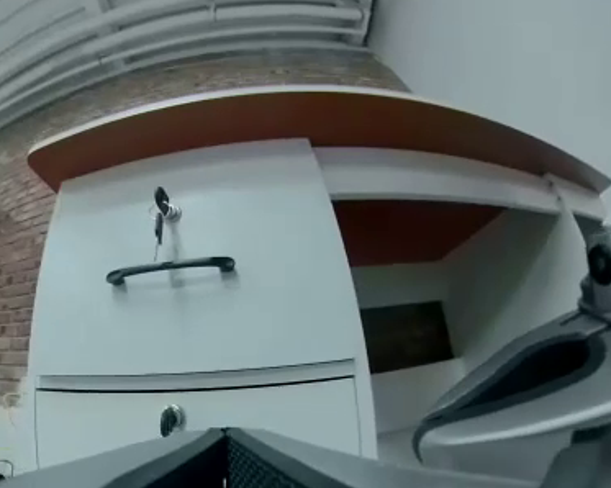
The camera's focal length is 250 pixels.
> Identify whichever of the spot at <395, 264> and the spot at <153, 293> lies farther from the camera. Answer in a sentence.
I think the spot at <395, 264>.
> Identify whichever of the spot at <126, 149> and the spot at <367, 103> lies farther from the camera. Answer in a sentence.
I think the spot at <367, 103>.
> Identify whichever of the spot at <123, 406> and the spot at <182, 225> lies farther from the camera. Answer in a sentence.
I think the spot at <182, 225>.
> Is the spot at <274, 446> at less than 4 centimeters from the camera?
no
> If I drew a straight line from the spot at <153, 293> to the spot at <123, 406>, how long would it be, in cm? Round it. Tell me briefly.
Just about 10 centimeters.
